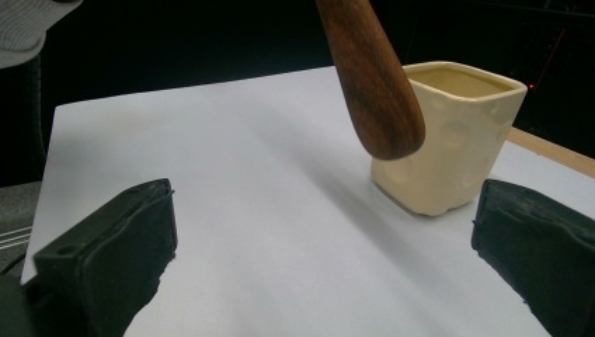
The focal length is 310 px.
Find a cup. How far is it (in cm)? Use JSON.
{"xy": [469, 100], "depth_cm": 19.8}
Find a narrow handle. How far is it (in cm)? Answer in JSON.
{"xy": [385, 111], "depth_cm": 14.6}
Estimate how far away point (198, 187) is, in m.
0.289
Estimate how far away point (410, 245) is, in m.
0.237
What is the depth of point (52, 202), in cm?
26.5
